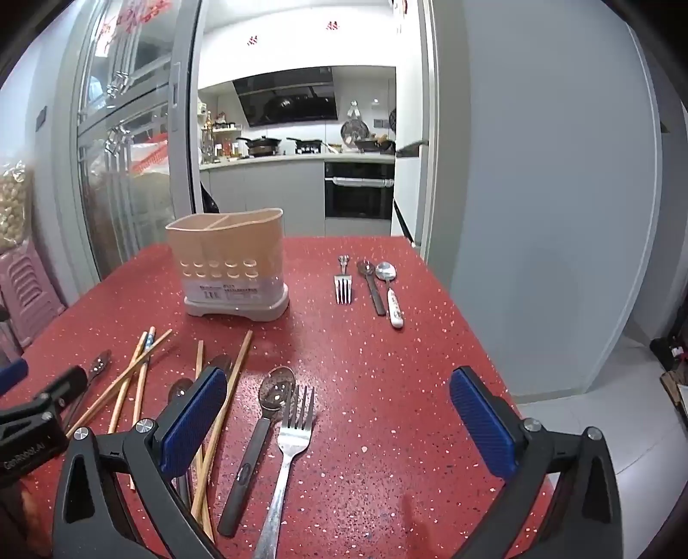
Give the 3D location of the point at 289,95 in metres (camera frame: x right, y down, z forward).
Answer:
(-0.429, -1.796, 1.871)

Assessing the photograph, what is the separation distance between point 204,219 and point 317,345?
234 mm

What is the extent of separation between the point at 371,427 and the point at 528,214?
548 millimetres

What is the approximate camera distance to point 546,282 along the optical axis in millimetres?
526

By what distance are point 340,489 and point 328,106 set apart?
99.19 inches

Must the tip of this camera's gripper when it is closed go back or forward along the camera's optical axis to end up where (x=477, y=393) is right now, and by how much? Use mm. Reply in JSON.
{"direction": "back", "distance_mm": 44}

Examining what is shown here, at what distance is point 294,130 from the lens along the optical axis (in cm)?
195.2

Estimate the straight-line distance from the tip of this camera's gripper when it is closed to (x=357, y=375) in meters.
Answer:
0.14

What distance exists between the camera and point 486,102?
351 millimetres

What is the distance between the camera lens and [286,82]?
5.747 feet

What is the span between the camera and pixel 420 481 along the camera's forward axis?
0.16m

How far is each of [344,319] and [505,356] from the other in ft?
2.03

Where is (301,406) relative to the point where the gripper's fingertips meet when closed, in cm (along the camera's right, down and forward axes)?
(-3.4, 6.5, 9.4)

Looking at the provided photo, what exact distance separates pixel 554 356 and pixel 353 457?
2.805 ft

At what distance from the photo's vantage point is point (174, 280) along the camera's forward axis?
17.22 inches

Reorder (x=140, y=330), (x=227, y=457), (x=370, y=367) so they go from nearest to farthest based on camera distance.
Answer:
(x=227, y=457) < (x=370, y=367) < (x=140, y=330)

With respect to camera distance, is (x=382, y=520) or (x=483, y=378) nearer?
(x=382, y=520)

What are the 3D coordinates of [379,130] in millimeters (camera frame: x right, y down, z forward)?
(349, -1352, 1864)

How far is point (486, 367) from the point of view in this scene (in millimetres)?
253

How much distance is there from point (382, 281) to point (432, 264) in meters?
0.20

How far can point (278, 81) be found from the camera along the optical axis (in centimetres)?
173.1

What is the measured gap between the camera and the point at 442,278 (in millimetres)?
569

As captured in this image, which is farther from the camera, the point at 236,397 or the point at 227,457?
the point at 236,397

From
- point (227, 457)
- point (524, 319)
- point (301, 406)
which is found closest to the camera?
point (227, 457)

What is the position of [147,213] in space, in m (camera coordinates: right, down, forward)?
(-0.671, -0.286, 0.731)

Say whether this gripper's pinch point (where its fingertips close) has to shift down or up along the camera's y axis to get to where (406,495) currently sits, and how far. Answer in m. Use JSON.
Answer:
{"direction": "down", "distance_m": 0.113}

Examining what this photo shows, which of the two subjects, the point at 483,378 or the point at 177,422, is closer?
the point at 177,422
